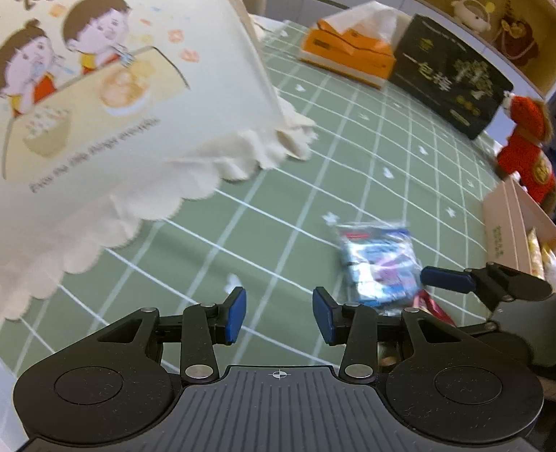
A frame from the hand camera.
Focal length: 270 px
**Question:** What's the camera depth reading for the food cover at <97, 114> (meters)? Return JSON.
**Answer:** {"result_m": 0.15}

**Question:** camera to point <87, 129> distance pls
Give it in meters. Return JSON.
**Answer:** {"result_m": 0.15}

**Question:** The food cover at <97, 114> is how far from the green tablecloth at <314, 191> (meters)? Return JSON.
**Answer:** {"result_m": 0.20}

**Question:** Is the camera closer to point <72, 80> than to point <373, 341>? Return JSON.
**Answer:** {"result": false}

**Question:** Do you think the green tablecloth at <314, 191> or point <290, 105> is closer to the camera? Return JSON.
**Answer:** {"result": "green tablecloth at <314, 191>"}

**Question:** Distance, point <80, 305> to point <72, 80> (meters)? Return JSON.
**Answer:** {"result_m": 0.16}

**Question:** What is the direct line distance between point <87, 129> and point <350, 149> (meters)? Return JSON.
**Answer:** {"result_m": 0.27}

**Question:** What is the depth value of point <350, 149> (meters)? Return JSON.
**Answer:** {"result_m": 0.30}

